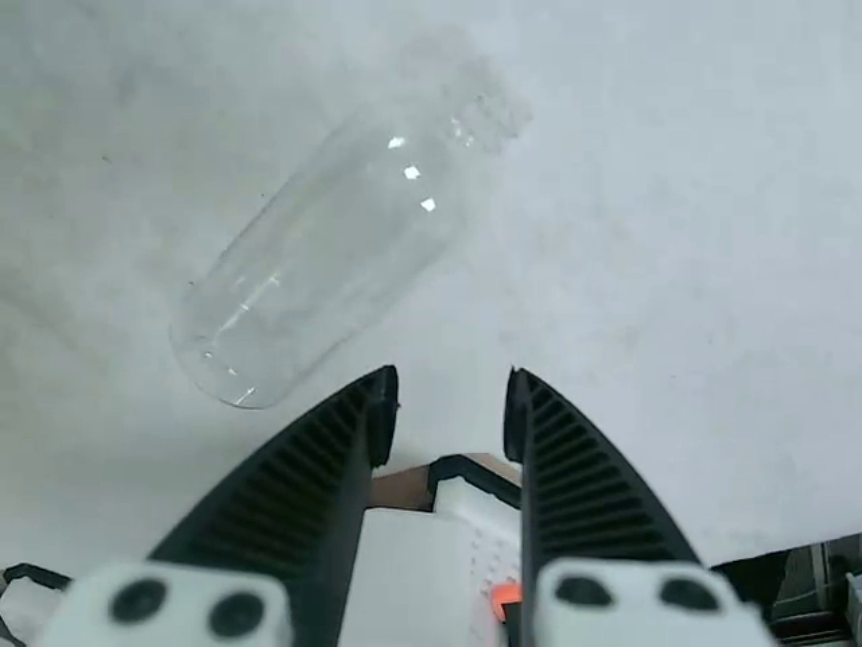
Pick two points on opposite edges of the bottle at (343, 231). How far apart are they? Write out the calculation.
True size: about 4.8 cm
Edges: (289, 179), (405, 292)
Size in the image = sqrt((405 - 289)^2 + (292 - 179)^2) = 162 px
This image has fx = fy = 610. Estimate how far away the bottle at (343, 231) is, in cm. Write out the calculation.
Distance from the camera = focal length * true size / size in the image = 610 * 4.8 / 162 = 18.1 cm
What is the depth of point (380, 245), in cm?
18.3
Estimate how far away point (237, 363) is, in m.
0.210
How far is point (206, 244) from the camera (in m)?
0.186
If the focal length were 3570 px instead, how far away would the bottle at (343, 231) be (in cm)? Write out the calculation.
Distance from the camera = focal length * true size / size in the image = 3570 * 4.8 / 162 = 105.8 cm
